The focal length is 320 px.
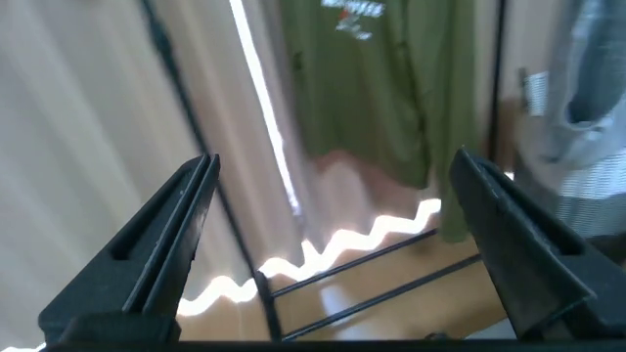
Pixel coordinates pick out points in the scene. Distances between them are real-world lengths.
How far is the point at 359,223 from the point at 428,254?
246mm

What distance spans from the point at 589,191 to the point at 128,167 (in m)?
1.04

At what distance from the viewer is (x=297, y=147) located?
2.944ft

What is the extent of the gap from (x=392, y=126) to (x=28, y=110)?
31.85 inches

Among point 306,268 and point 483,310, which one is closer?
point 483,310

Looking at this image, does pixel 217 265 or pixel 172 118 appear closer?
pixel 172 118

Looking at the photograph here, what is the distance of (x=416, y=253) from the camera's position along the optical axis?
1050 millimetres

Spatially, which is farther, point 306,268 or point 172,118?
point 306,268

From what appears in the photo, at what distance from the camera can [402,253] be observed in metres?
1.06

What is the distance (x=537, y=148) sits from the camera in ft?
2.42

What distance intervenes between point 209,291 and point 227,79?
710 mm

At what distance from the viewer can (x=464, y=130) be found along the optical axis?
569 millimetres

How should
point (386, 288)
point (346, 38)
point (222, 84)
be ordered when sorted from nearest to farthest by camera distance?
point (346, 38) → point (222, 84) → point (386, 288)

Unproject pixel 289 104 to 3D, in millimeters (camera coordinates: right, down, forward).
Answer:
(-51, -183, 831)

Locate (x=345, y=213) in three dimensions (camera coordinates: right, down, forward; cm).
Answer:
(12.7, 13.2, 109.4)

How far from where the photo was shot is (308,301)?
3.254 feet

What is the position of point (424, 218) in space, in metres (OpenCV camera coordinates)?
(0.423, 0.159, 1.158)

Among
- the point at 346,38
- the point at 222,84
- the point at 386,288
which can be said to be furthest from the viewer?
the point at 386,288

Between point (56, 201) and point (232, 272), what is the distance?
52.3cm

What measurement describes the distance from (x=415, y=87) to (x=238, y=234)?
51.9 cm

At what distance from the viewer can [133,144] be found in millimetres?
796

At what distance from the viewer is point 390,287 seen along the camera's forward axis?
96.5cm

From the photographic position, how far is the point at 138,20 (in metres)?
0.66
